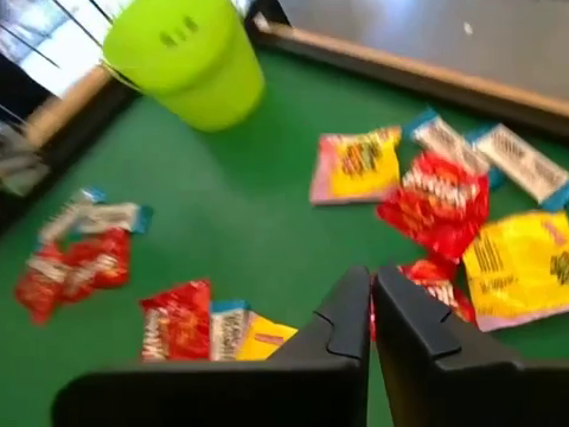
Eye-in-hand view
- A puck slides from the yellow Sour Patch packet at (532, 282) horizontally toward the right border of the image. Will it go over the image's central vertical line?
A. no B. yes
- A. no
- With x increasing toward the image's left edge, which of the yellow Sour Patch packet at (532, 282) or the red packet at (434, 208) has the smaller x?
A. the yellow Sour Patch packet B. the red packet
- A. the yellow Sour Patch packet
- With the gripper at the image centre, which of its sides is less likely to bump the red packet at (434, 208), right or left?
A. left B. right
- A. left
